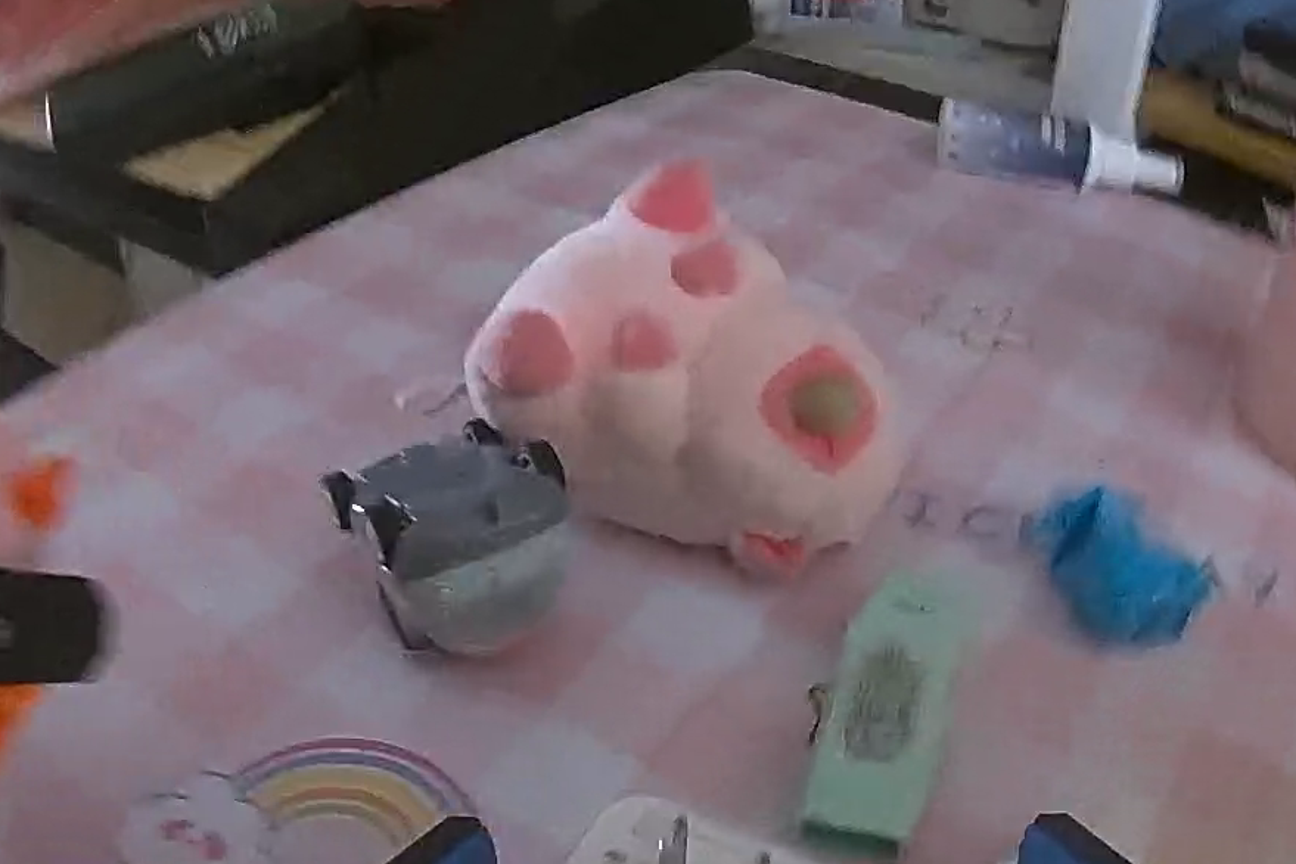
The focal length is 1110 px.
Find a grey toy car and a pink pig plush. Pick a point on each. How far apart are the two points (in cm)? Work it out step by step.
Grey toy car: at (466, 541), depth ≈ 22.0 cm
Pink pig plush: at (687, 394), depth ≈ 25.0 cm
Difference across the image ≈ 5.6 cm
Depth difference = 25.0 − 22.0 = 3.0 cm
Total distance = √(difference across the image² + depth difference²) = √(5.6² + 3.0²) = 6.4 cm
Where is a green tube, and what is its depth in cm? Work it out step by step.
Position in the image: (886, 711)
Edges: (823, 687), (950, 719)
Span in pixels = √((950 − 823)² + (719 − 687)²) = 131 px
Real span ≈ 2.8 cm
Distance from the camera = focal length × real span / span in pixels = 1110 × 2.8 / 131 = 23.7 cm
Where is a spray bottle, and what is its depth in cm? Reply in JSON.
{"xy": [1034, 143], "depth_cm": 47.9}
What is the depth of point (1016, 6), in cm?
63.4
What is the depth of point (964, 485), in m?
0.321
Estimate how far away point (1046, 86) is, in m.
0.621
